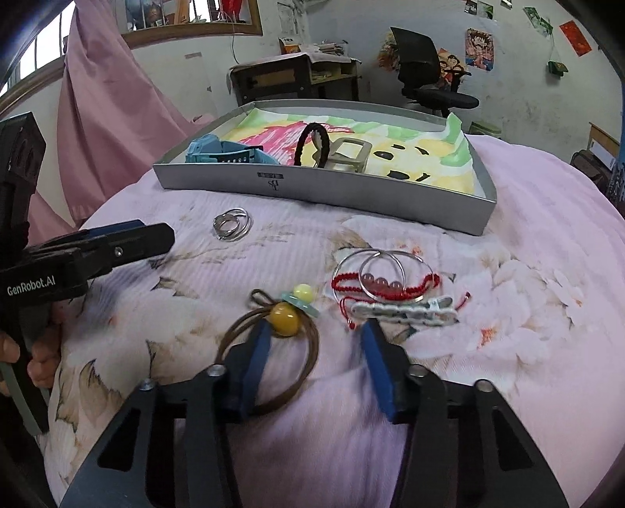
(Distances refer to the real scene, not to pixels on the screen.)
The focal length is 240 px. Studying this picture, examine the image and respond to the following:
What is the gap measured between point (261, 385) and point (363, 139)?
294mm

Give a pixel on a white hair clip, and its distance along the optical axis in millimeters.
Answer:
[404, 313], 117 millimeters

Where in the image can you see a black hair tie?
[313, 143]

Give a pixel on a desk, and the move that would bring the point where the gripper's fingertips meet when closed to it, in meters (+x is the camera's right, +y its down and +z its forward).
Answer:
[297,74], offset (-0.073, -0.839, 0.657)

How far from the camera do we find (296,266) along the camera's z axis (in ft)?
0.476

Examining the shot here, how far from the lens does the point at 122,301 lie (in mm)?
108

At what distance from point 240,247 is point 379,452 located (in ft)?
0.460

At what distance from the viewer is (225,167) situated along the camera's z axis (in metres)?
0.188

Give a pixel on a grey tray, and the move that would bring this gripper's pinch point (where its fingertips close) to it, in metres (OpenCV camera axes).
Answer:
[320, 194], offset (0.004, -0.091, 0.052)

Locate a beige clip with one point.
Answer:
(350, 154)

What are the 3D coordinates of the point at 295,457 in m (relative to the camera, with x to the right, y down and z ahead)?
(-0.007, 0.070, 0.066)

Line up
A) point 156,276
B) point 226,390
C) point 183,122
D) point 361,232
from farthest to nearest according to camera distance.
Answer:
point 183,122, point 361,232, point 156,276, point 226,390

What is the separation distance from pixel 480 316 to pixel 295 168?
0.160m

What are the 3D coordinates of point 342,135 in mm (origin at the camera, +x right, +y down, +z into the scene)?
(37, -171, 287)

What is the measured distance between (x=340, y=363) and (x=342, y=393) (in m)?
0.017

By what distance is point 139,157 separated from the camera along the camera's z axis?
0.455m

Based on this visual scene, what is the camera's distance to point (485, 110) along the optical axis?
1.299m

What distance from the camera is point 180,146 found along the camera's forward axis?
0.827 feet

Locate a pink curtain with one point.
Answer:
(106, 113)

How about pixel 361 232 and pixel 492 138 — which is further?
pixel 492 138

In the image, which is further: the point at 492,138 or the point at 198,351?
the point at 492,138

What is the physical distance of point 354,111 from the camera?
0.333m

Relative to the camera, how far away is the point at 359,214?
0.176m
